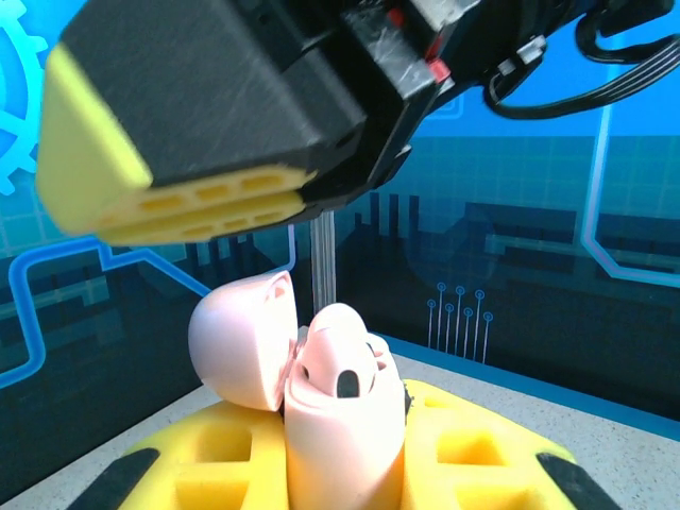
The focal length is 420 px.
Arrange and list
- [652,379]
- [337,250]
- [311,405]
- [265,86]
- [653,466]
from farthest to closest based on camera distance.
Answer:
[337,250], [652,379], [653,466], [265,86], [311,405]

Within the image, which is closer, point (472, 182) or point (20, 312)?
point (20, 312)

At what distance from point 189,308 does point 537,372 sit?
60.5cm

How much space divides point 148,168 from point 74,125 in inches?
0.71

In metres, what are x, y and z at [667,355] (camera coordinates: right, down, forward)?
(0.479, 0.148, 0.598)

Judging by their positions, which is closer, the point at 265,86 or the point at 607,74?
the point at 265,86

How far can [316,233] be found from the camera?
0.899m

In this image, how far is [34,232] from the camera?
1.602 ft

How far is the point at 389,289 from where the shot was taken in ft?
2.822

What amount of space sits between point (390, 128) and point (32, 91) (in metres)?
0.547

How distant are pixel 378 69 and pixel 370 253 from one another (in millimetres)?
788

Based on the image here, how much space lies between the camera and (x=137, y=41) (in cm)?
8.1

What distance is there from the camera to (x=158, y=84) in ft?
0.264

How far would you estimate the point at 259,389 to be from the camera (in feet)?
0.210

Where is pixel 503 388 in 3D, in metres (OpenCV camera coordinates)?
(0.273, 0.224, 0.689)

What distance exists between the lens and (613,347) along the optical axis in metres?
0.638

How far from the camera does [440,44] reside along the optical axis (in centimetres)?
8.2

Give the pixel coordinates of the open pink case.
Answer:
(340, 415)
